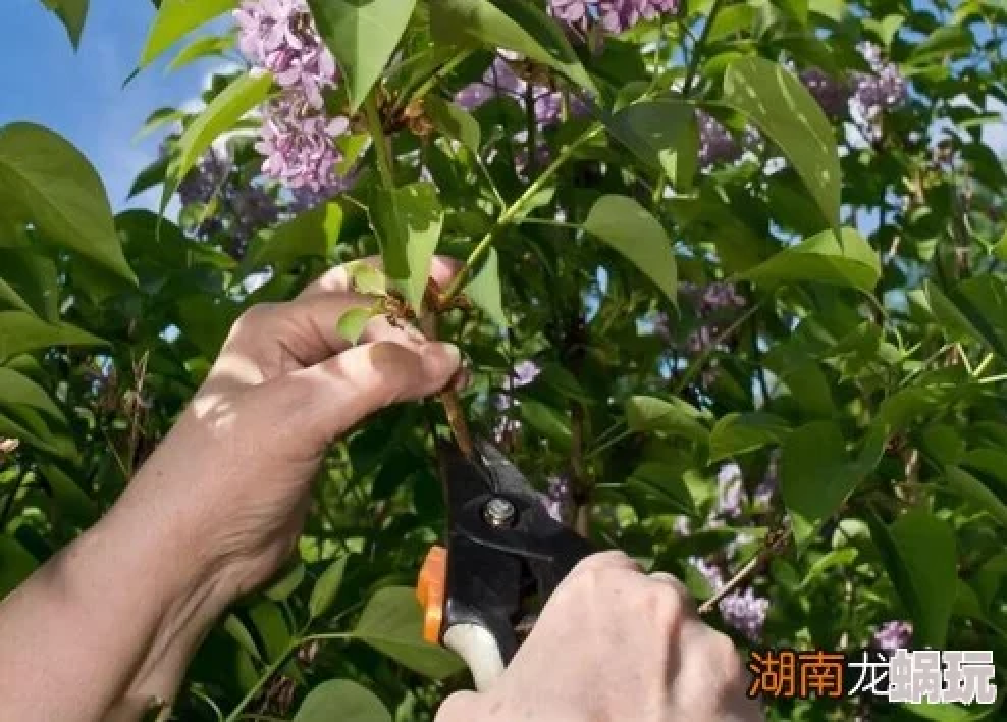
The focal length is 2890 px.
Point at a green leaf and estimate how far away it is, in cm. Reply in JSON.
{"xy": [789, 125], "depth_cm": 105.7}
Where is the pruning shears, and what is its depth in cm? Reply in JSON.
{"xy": [492, 561], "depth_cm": 105.9}
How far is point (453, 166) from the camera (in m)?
1.328
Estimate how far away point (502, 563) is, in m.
1.058
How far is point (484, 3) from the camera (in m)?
0.981
